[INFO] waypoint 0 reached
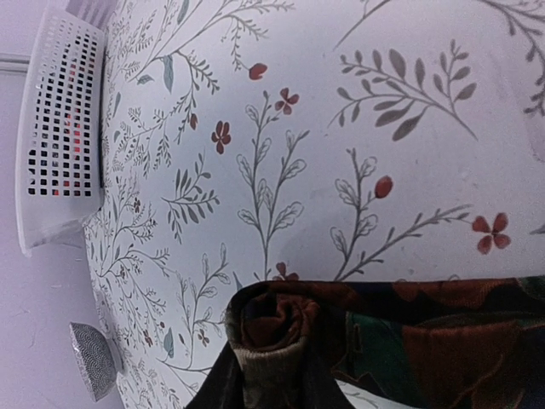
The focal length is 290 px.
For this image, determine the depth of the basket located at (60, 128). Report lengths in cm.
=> 26.6 cm
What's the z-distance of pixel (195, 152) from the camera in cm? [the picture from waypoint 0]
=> 16.7 cm
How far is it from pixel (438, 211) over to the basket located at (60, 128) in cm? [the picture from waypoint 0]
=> 35.7 cm
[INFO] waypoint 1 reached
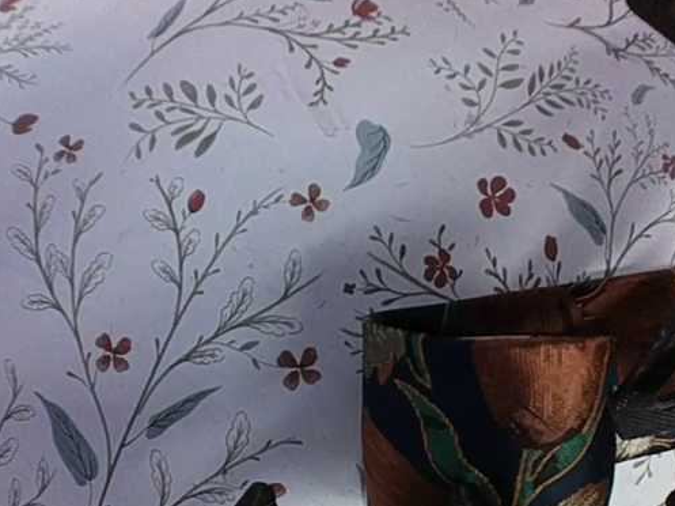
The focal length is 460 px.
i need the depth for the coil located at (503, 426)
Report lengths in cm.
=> 8.5 cm
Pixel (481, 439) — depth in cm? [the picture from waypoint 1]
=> 8.6 cm
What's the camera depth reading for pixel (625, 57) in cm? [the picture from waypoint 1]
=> 18.9 cm
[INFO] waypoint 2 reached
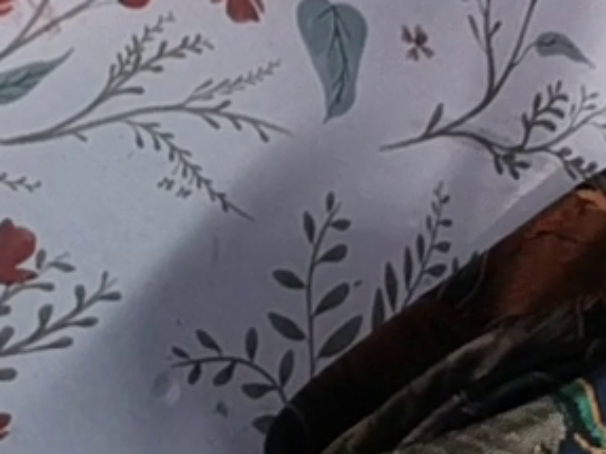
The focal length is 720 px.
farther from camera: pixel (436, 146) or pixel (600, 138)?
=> Pixel (600, 138)
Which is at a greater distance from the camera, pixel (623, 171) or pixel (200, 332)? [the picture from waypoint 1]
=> Pixel (623, 171)
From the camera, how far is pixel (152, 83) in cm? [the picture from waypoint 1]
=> 15.7 cm
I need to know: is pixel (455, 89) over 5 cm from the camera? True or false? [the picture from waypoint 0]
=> True
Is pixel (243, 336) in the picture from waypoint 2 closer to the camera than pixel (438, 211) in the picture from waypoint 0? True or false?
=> False
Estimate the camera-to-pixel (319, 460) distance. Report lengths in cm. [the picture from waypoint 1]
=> 14.0 cm
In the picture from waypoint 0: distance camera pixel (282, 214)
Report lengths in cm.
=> 12.2 cm
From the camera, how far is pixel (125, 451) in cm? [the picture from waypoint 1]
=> 13.3 cm
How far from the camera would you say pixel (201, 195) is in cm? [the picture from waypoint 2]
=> 14.0 cm
